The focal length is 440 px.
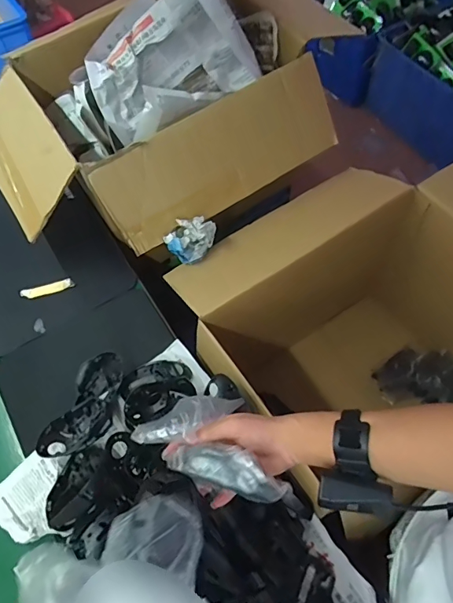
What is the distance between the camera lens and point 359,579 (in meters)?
0.58

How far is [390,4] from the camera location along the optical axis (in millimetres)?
1773

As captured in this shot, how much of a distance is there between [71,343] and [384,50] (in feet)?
5.39

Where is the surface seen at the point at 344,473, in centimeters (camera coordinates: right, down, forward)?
(12.0, 17.6, 44.6)

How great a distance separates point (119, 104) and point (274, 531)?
32.31 inches

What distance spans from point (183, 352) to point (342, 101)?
1.82 metres

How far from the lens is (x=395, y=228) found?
0.90 metres

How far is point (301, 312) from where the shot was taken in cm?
111.3

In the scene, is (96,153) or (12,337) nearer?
(12,337)

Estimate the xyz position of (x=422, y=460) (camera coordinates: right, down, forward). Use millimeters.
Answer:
(191, 155, 425)

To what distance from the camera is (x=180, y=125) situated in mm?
767

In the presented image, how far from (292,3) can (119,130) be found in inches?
17.51

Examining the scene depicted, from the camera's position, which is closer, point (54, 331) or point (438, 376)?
point (54, 331)

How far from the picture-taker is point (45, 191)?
80.0cm

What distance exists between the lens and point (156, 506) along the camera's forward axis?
1.347ft

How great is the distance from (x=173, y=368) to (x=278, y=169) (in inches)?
17.44

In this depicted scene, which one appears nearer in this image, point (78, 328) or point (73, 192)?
point (78, 328)

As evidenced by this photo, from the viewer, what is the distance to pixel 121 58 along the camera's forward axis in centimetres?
83.3

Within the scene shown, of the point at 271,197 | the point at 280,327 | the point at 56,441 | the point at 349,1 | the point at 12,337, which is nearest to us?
the point at 56,441

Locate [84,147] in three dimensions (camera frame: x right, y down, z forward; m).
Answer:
(-0.309, -0.337, 0.952)

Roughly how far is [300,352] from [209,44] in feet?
2.40

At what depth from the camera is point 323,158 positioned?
1746mm

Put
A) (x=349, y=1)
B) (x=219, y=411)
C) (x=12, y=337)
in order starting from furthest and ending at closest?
(x=349, y=1)
(x=12, y=337)
(x=219, y=411)
